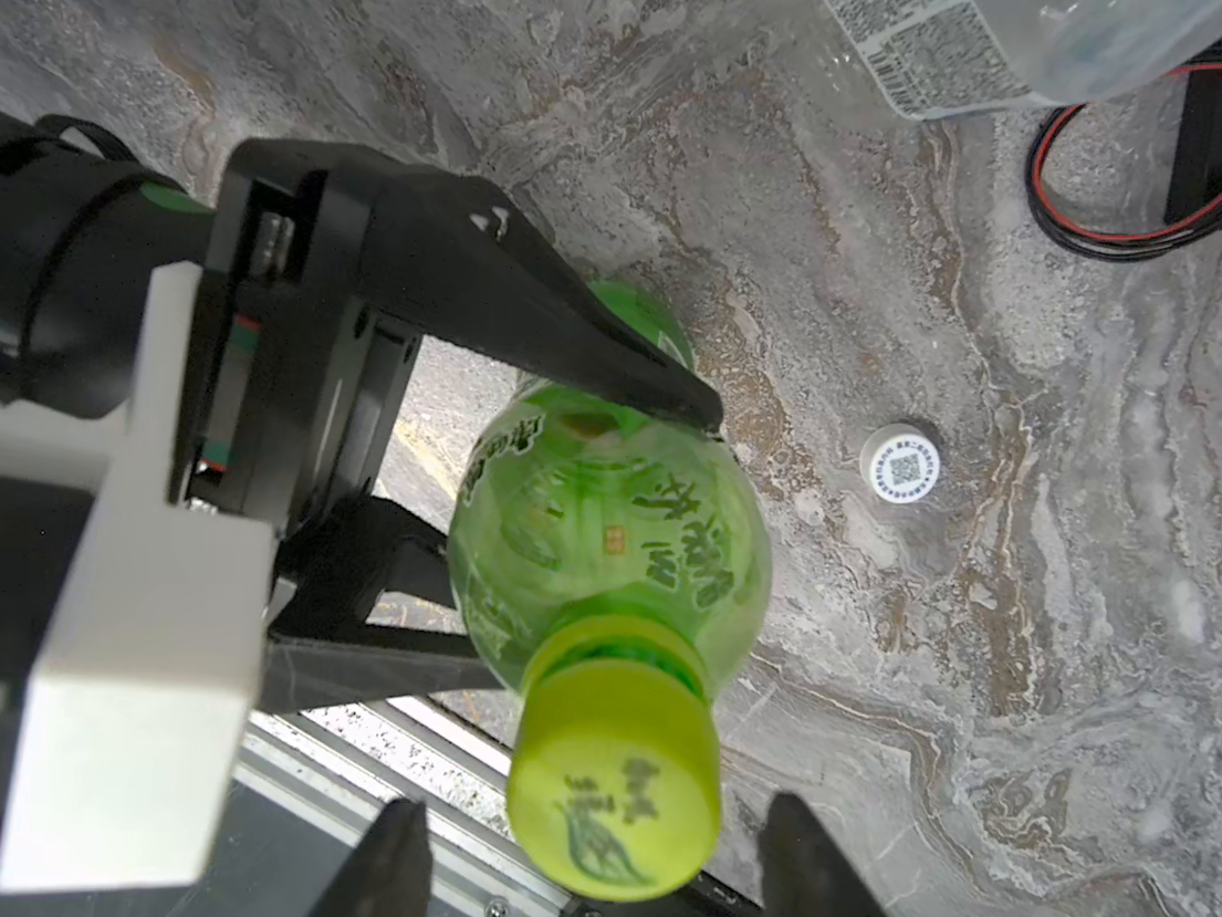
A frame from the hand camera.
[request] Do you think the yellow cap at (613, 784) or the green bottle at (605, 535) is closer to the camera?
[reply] The yellow cap, by the look of it.
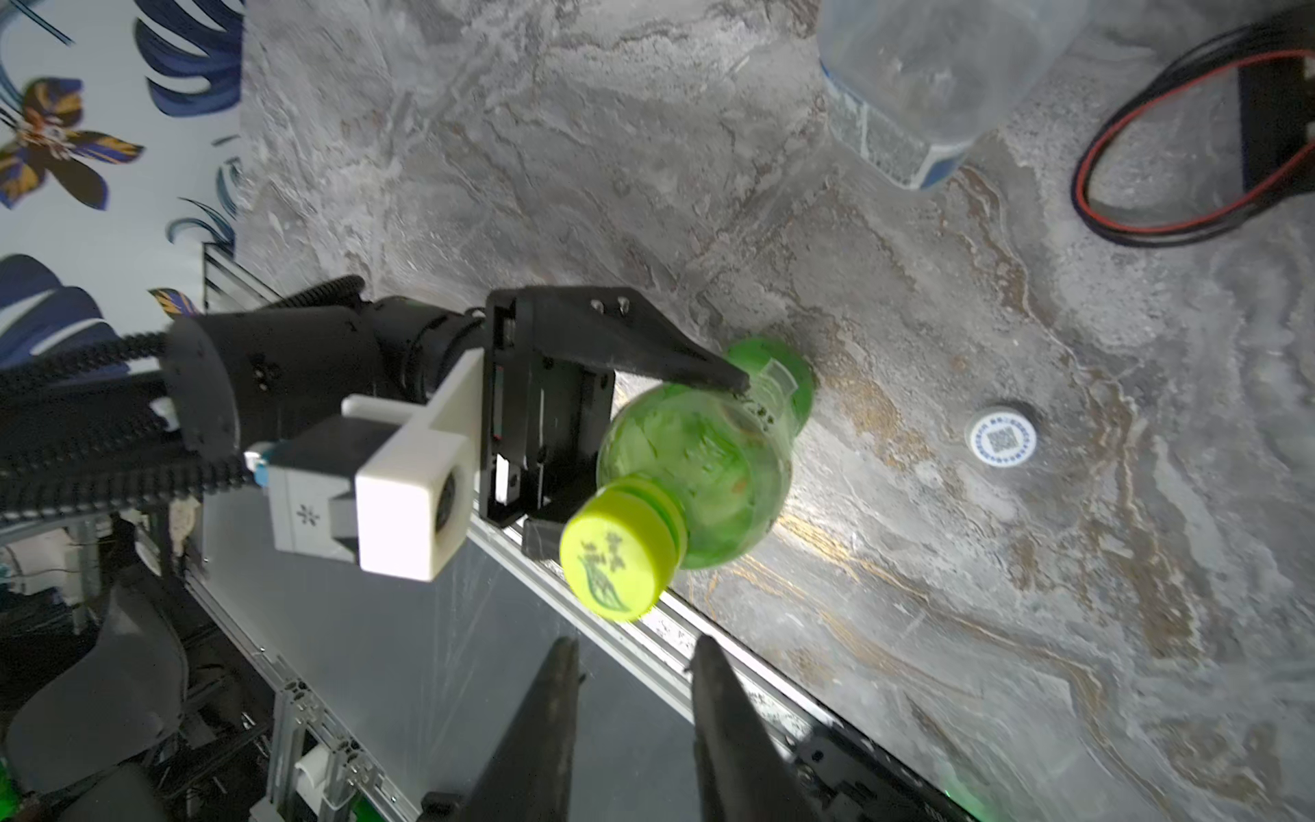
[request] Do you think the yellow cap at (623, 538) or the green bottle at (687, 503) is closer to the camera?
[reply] The yellow cap, by the look of it.
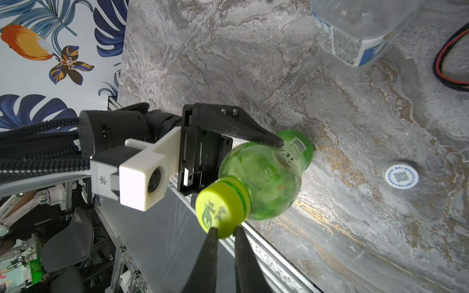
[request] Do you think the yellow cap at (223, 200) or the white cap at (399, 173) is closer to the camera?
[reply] The yellow cap, by the look of it.
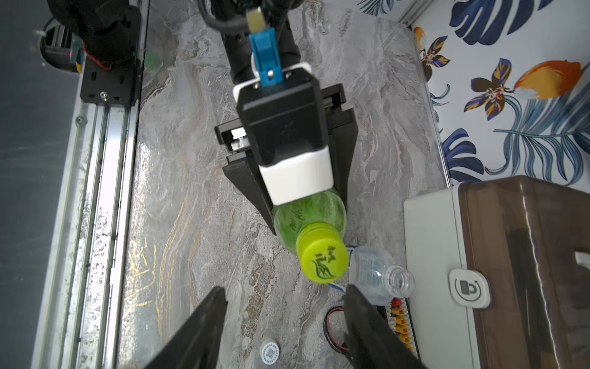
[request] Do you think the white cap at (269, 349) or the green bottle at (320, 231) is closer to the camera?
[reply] The green bottle, by the look of it.
